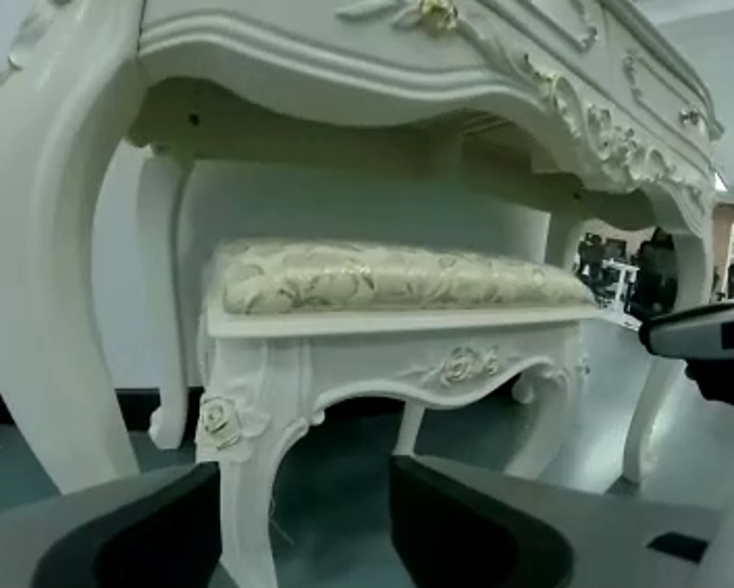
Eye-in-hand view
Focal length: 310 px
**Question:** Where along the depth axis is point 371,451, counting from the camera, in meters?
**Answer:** Its depth is about 0.582 meters.

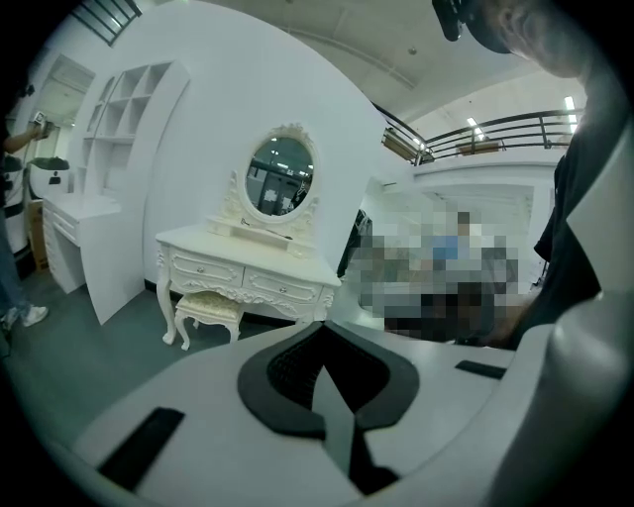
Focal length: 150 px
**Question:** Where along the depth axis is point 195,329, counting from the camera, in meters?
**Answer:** Its depth is about 0.876 meters.

